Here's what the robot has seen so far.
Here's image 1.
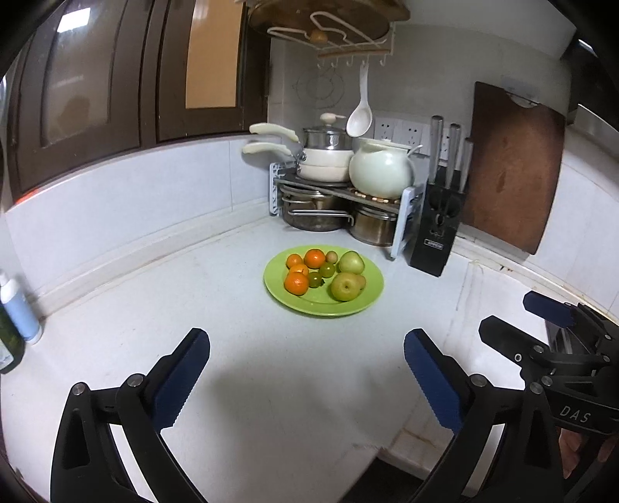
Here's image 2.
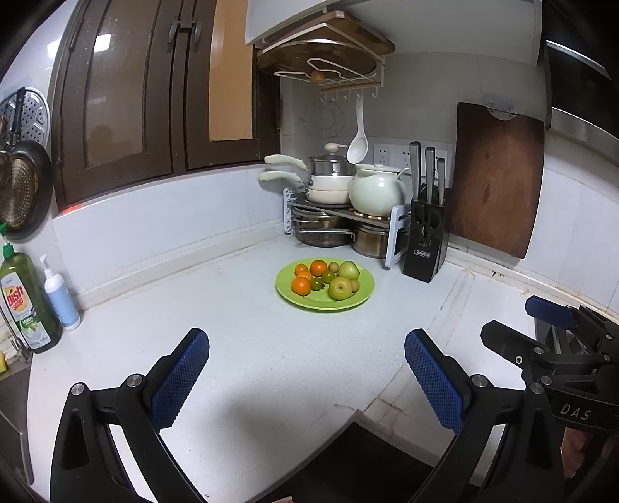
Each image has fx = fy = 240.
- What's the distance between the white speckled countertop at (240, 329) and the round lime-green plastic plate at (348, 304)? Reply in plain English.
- The segment joining the white speckled countertop at (240, 329) and the round lime-green plastic plate at (348, 304) has a length of 20.9 centimetres.
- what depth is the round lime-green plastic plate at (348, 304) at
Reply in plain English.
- Relative to the camera, the round lime-green plastic plate at (348, 304) sits at a depth of 44.9 centimetres.
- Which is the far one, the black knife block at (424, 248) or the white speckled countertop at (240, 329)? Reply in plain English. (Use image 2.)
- Comparing the white speckled countertop at (240, 329) and the black knife block at (424, 248), the more distant object is the black knife block.
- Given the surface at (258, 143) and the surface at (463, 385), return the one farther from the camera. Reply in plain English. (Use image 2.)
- Of the surface at (258, 143) and the surface at (463, 385), the camera is farther from the surface at (258, 143).
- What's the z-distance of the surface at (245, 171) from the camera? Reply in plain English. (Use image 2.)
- From the lens, the surface at (245, 171) is about 67.1 centimetres away.
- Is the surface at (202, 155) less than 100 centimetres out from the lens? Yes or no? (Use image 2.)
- Yes.
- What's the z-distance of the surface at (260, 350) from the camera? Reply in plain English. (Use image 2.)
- From the lens, the surface at (260, 350) is about 36.5 centimetres away.
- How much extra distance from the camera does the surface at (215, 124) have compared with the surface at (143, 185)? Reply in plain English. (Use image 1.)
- Seen from the camera, the surface at (215, 124) lies further off than the surface at (143, 185) by about 12.5 centimetres.
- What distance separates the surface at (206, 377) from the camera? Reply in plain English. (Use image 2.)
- The depth of the surface at (206, 377) is 30.5 centimetres.
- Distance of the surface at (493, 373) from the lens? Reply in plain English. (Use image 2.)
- From where the picture was taken, the surface at (493, 373) is about 27.6 centimetres away.
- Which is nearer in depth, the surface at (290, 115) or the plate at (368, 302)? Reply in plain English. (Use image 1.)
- Of the two, the surface at (290, 115) and the plate at (368, 302), the one nearest the camera is the plate at (368, 302).
